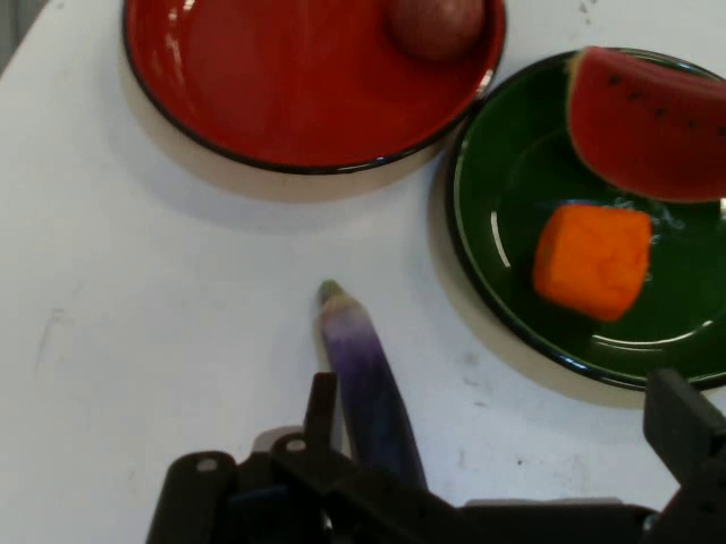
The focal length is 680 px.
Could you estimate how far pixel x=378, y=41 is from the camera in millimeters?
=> About 476 mm.
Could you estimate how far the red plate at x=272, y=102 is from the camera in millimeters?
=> About 454 mm.
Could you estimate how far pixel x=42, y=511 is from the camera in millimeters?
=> About 353 mm.
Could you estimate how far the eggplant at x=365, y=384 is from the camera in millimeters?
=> About 353 mm.
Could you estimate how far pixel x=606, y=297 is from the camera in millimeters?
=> About 357 mm.
